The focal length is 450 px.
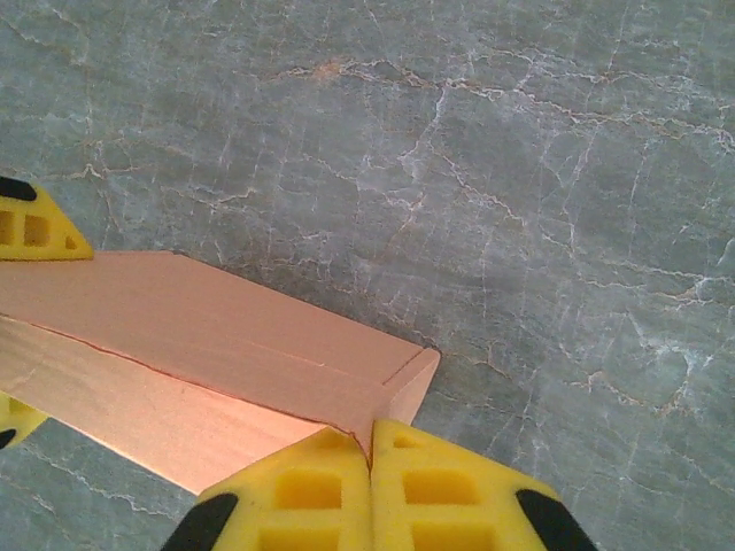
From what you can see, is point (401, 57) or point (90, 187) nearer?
point (401, 57)

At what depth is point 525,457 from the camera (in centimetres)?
19.7

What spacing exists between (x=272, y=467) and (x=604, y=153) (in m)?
0.191

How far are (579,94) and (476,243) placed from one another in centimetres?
8.1

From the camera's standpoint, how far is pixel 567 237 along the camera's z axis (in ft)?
0.649

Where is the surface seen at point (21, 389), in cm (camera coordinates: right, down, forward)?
(-9.9, 3.3, 12.5)

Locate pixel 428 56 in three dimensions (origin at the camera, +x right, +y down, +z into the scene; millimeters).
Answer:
(28, -104, 216)

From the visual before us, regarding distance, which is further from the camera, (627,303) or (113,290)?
(627,303)

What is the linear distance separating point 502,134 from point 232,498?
0.190 meters

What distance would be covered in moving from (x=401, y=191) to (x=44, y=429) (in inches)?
9.70

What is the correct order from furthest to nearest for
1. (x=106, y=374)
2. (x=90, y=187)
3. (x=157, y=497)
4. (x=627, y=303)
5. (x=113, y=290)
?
(x=90, y=187) > (x=157, y=497) > (x=627, y=303) > (x=113, y=290) > (x=106, y=374)

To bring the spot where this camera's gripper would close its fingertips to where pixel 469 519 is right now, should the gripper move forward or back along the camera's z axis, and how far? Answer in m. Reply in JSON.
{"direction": "back", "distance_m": 0.035}

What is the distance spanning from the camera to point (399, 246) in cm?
21.5

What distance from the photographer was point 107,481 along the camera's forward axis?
0.808 ft

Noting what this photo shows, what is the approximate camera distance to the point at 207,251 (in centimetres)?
23.9

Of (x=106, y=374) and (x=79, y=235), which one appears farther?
(x=79, y=235)

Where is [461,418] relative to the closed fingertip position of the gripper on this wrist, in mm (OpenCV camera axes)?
(40, 32, 111)

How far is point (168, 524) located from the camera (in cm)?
23.6

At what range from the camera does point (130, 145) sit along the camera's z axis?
25.4 centimetres

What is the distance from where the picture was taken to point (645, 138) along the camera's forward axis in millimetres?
192

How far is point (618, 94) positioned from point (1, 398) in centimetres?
26.1

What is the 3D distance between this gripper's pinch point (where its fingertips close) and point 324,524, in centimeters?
3.6

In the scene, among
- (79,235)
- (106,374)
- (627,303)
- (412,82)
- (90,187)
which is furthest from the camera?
(90,187)

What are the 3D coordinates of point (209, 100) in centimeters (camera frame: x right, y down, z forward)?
(-8.9, -9.4, 24.4)

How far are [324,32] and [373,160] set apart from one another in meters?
0.074

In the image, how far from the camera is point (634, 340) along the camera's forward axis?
7.46 inches

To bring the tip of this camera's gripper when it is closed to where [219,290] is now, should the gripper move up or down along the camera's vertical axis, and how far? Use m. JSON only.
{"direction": "up", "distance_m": 0.027}
